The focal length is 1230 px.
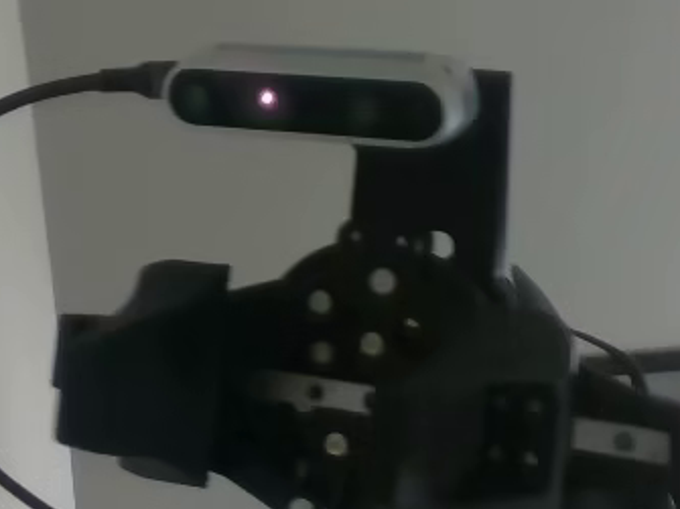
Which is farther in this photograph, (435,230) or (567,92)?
(567,92)

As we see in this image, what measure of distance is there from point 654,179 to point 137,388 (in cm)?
93.2

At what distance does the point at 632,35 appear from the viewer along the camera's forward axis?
111.6 centimetres

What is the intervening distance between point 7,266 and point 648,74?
2.184 ft

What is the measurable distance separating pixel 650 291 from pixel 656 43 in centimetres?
23.7

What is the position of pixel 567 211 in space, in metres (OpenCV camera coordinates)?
(0.215, -0.040, 1.165)

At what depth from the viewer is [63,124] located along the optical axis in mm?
1068

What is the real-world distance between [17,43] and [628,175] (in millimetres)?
625

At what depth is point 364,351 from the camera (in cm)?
29.8

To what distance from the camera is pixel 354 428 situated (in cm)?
29.6

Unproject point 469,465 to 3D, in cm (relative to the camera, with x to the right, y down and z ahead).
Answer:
(3.0, 4.9, 29.2)

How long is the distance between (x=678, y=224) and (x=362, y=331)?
928 mm

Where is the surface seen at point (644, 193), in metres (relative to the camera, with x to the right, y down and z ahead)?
(0.286, -0.057, 1.161)

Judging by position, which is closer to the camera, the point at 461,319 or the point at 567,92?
the point at 461,319

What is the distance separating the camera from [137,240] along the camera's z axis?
1099 millimetres

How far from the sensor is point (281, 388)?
11.85 inches

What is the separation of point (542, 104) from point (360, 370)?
871 mm

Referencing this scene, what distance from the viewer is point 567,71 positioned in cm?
112.5

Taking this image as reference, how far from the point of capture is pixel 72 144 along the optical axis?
1.073 metres

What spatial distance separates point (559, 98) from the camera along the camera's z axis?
1.133 metres
